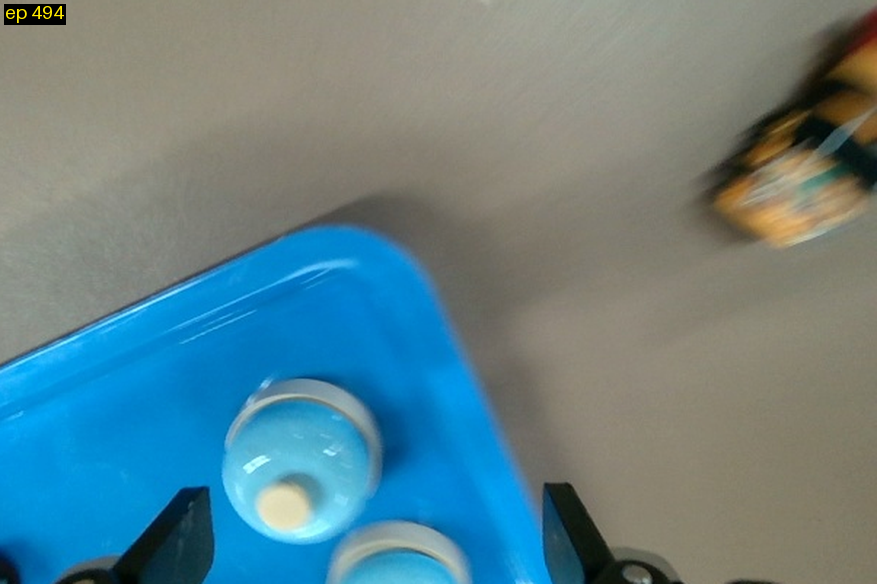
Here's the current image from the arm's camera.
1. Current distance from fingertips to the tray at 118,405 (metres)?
approximately 0.152 meters
